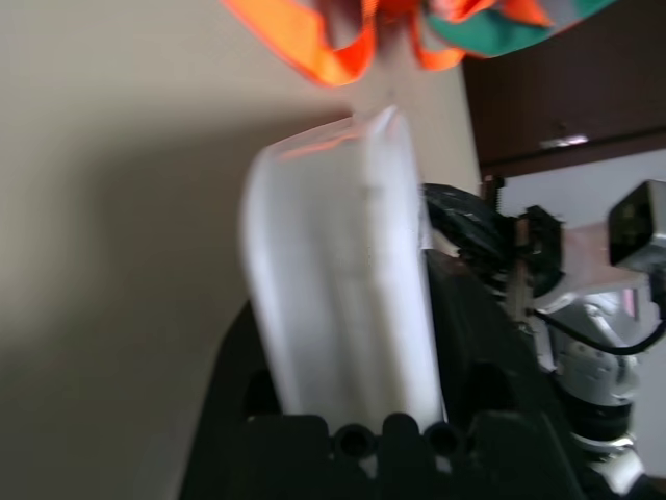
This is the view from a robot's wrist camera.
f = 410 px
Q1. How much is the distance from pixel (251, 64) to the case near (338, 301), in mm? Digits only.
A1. 126

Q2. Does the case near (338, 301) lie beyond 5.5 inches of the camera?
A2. Nope.

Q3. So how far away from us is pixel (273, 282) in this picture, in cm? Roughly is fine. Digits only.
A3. 8

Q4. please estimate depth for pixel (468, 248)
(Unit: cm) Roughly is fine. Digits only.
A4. 29

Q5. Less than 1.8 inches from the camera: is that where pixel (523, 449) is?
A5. Nope.

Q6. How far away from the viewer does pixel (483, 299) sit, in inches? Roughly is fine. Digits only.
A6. 4

